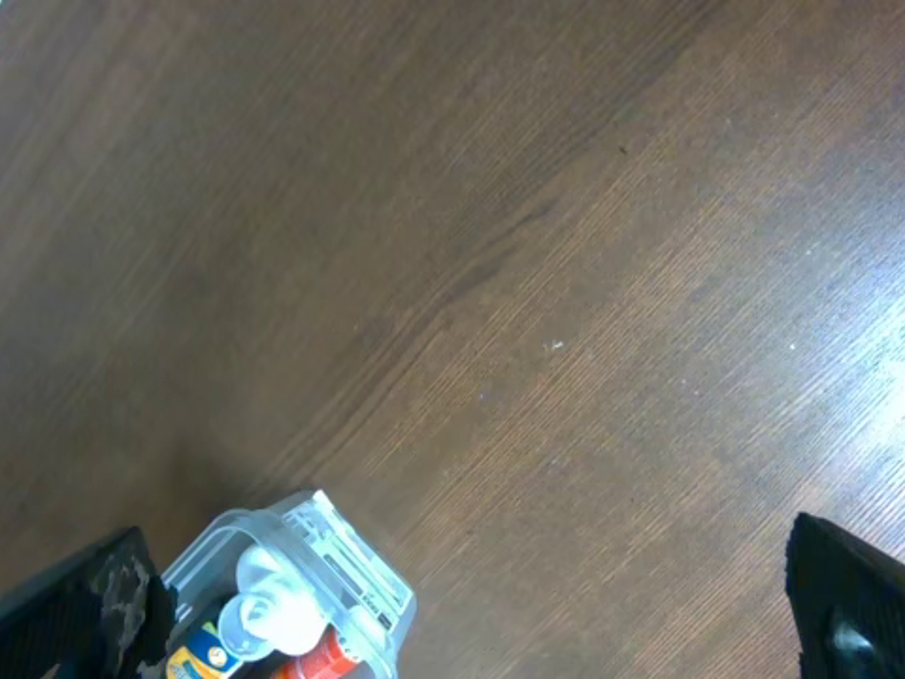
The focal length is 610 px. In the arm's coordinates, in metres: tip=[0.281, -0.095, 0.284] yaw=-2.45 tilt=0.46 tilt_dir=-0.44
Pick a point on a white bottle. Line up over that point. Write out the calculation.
White bottle: at (272, 619)
Where the gripper would land: (544, 386)
Error right in the picture ~ -0.150 m
Error up in the picture ~ -0.132 m
Picture right, in the arm's axes = (cos(yaw), sin(yaw)) = (cos(-2.45), sin(-2.45)) = (-0.770, -0.638)
Picture up, in the arm's axes = (-sin(yaw), cos(yaw)) = (0.638, -0.770)
Move = error right * picture right + error up * picture up = -0.150 * (-0.770, -0.638) + (-0.132) * (0.638, -0.770) = (0.031, 0.197) m
Goal = tip + move = (0.281, -0.095) + (0.031, 0.197) = (0.312, 0.102) m
Distance to move = sqrt(0.031**2 + 0.197**2) = 0.199 m
Lined up before the move (within 0.02 m)? 0.199 >= 0.02, so no
